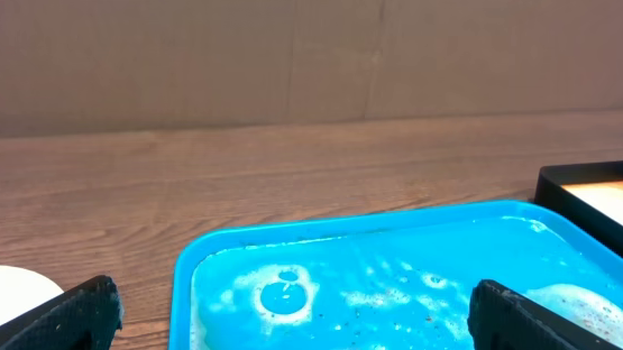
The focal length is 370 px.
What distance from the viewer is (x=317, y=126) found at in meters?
0.639

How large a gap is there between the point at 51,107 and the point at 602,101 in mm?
1067

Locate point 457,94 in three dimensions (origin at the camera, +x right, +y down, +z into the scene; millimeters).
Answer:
(277, -153, 702)

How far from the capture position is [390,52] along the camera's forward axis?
618mm

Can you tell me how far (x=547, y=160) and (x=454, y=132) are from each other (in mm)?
146

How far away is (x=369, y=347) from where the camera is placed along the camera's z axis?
0.893ft

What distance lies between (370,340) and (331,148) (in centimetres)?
33.2

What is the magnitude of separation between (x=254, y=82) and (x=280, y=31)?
88 millimetres

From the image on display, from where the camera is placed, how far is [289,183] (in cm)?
46.9

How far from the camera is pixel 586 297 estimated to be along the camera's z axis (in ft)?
1.088

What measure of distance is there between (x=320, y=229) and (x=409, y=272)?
0.307 ft

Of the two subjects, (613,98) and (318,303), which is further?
(613,98)

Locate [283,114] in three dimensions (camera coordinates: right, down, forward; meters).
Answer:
(-0.049, -0.104, 0.628)

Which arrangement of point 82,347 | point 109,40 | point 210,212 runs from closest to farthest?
point 82,347
point 210,212
point 109,40

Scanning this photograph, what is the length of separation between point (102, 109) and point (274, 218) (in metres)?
0.352

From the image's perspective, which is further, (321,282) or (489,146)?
(489,146)

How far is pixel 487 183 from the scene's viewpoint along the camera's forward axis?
50.3 centimetres

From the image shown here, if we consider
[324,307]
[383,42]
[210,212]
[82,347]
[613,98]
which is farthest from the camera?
[613,98]

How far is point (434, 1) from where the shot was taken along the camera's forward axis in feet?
1.943

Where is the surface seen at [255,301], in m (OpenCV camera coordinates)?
(-0.046, 0.104, 0.299)

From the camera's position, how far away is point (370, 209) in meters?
0.431

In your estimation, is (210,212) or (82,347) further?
(210,212)

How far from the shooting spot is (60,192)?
0.416 m
